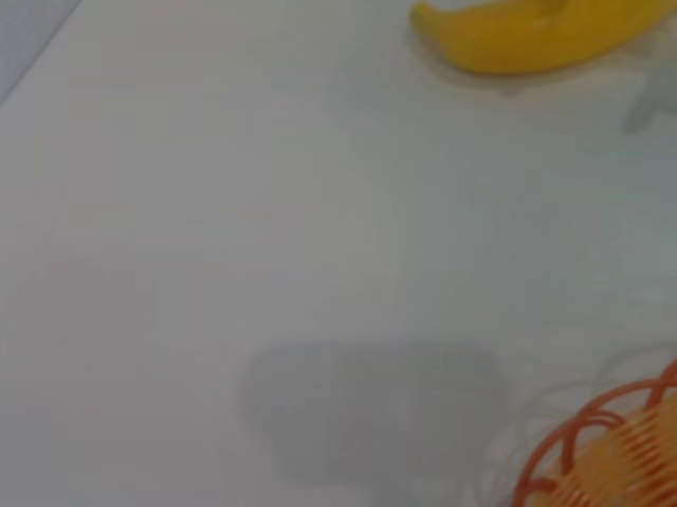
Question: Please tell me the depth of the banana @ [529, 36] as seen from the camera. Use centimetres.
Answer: 34

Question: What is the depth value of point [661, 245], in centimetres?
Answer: 28

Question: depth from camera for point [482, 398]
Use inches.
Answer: 10

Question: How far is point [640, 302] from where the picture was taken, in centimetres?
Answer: 27

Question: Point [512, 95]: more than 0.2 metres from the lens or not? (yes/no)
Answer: Yes

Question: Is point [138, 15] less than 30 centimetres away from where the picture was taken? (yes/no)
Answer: No

